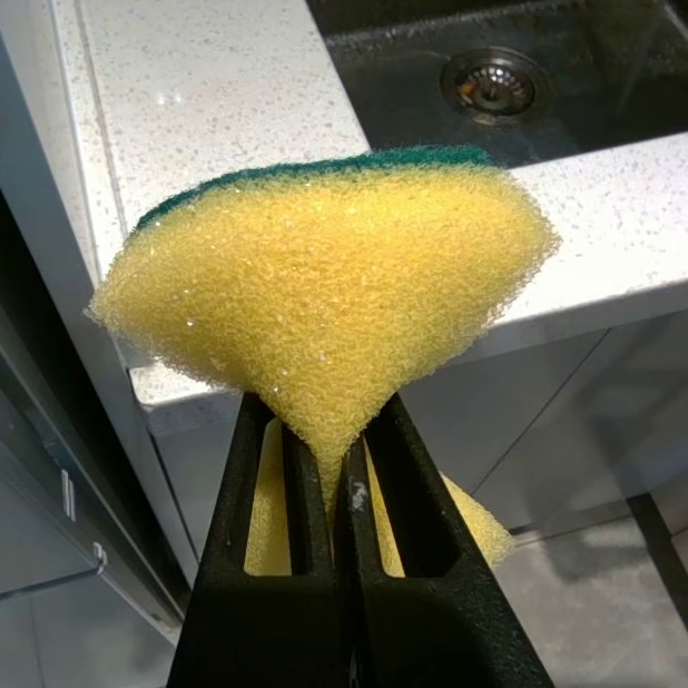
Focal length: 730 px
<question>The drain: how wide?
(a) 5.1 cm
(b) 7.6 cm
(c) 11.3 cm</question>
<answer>c</answer>
